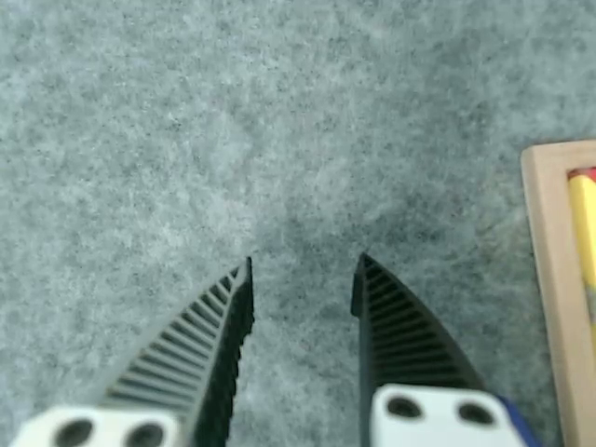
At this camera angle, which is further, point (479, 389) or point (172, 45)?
point (172, 45)

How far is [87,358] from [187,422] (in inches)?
3.89

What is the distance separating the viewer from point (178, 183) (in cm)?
15.7

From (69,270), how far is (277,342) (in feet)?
0.267

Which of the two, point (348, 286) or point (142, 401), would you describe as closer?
point (142, 401)

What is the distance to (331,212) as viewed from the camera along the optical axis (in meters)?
0.155

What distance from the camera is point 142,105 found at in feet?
0.528

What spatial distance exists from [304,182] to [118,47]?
0.296 ft

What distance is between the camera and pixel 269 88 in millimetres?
161

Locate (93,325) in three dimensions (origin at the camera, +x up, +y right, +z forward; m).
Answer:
(-0.036, -0.074, 0.154)

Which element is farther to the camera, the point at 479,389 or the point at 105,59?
the point at 105,59

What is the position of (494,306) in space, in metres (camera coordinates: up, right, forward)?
(-0.029, 0.070, 0.151)

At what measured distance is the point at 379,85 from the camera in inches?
6.30

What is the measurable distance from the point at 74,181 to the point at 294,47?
0.322 ft

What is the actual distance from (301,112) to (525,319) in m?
0.111

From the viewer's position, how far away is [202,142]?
159 mm

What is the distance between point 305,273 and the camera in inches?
6.05

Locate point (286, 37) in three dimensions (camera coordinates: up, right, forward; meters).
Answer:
(0.073, -0.004, 0.163)

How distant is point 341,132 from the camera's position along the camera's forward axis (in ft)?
0.518

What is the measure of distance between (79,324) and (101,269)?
2.1 centimetres

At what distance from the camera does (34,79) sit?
6.47 inches
